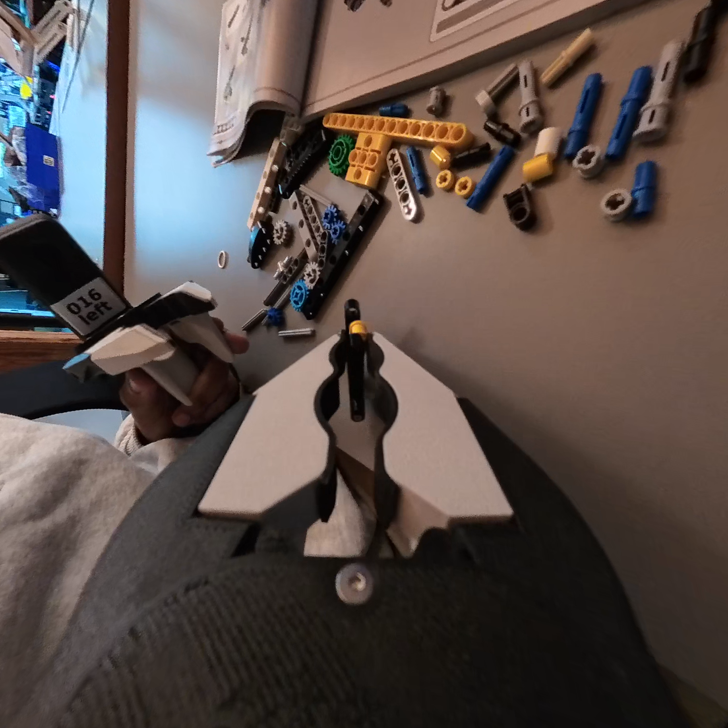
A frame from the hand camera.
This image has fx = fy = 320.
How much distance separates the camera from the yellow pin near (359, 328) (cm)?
14.1 cm.
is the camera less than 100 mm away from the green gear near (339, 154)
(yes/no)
No.
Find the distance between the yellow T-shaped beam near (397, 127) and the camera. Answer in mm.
155 mm.
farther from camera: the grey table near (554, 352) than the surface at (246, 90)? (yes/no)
No.
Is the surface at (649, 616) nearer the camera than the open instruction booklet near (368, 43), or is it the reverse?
The surface at (649, 616).
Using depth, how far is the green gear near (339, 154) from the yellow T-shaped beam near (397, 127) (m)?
0.046 m.
